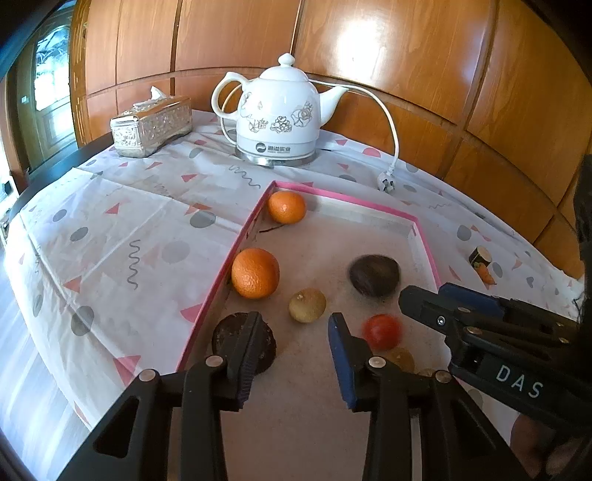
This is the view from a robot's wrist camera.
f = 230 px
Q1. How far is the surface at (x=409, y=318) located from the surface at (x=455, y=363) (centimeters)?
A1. It's about 13.4 centimeters.

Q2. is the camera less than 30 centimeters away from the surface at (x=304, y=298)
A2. yes

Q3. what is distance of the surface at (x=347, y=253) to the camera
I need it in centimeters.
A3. 23.3 centimeters or so.

